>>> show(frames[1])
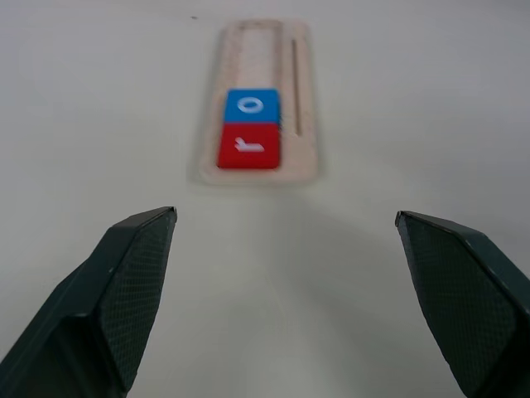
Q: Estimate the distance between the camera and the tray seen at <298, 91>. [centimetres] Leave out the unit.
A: 20.9
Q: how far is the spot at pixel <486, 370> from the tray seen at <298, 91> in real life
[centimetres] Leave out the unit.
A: 18.1
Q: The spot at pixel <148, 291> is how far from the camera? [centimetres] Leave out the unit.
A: 7.8
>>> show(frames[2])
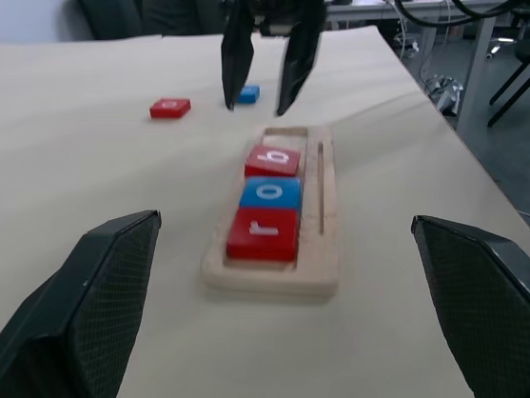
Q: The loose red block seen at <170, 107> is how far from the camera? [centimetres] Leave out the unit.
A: 32.8
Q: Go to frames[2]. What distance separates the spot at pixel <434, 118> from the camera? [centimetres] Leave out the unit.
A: 31.6
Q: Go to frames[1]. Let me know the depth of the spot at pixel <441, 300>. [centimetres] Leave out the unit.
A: 7.8
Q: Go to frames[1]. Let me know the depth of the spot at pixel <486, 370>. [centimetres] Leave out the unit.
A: 6.3
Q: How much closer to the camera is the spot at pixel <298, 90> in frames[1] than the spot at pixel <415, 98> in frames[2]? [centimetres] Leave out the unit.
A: 15.0
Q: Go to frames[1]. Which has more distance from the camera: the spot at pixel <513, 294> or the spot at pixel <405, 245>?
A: spot at pixel <405, 245>
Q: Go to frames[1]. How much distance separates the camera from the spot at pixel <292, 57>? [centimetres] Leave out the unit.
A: 23.4
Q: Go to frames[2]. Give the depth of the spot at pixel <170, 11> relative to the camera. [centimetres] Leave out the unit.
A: 92.9
